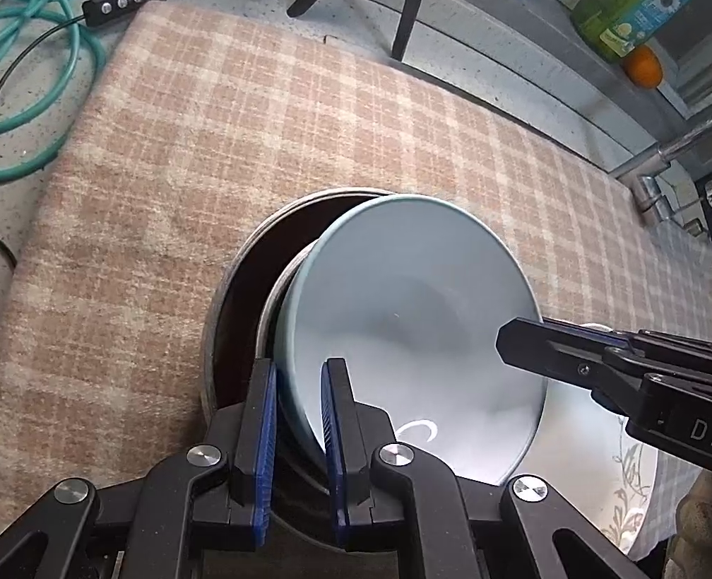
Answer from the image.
(1) Check if pixel x=575, y=82 is closer to camera than pixel x=612, y=272.
Solution: no
(2) I want to know how far pixel x=238, y=160 is from the camera.
Solution: 0.232 m
(3) Say which is more distant from the camera: pixel x=328, y=56 or pixel x=545, y=570.
Solution: pixel x=328, y=56
